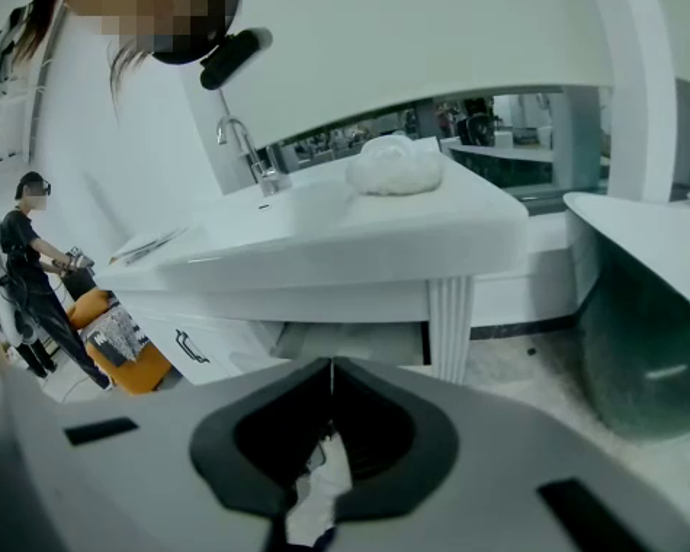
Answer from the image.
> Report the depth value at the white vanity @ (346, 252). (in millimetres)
Roughly 176 mm
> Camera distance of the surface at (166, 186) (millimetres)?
Roughly 784 mm
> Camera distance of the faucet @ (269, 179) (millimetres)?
Roughly 602 mm
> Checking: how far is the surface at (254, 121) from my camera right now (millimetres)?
Roughly 712 mm
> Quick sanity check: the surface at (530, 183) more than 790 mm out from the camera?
Yes
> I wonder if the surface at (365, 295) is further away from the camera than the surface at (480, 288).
No
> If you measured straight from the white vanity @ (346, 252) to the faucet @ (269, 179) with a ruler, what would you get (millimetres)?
Roughly 556 mm
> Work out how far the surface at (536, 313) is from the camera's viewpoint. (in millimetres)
Roughly 767 mm
